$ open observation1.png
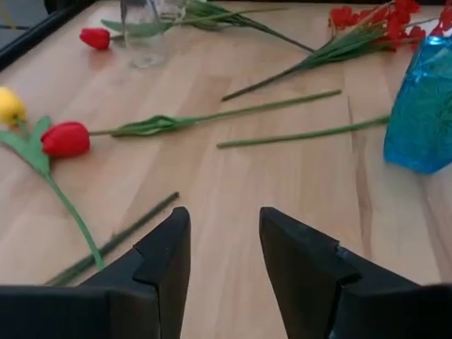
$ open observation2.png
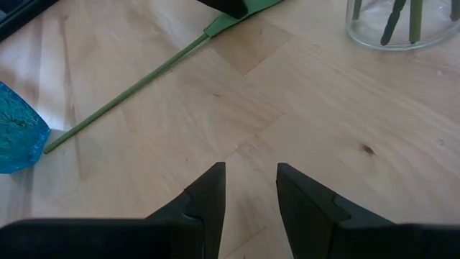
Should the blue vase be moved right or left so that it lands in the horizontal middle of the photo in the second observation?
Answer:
right
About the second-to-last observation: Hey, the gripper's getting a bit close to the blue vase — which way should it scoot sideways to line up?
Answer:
right
